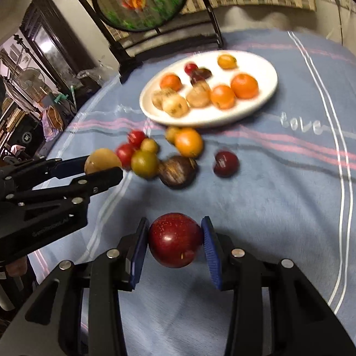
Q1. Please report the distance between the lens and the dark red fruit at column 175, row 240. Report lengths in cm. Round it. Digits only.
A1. 10

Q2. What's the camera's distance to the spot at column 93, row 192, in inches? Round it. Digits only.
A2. 5

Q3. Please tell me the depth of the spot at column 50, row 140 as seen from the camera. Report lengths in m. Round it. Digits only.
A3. 1.62

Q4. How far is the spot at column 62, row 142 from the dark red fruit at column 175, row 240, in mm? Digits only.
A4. 516

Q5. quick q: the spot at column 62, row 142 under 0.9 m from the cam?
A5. Yes

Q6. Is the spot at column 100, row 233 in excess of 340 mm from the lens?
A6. No

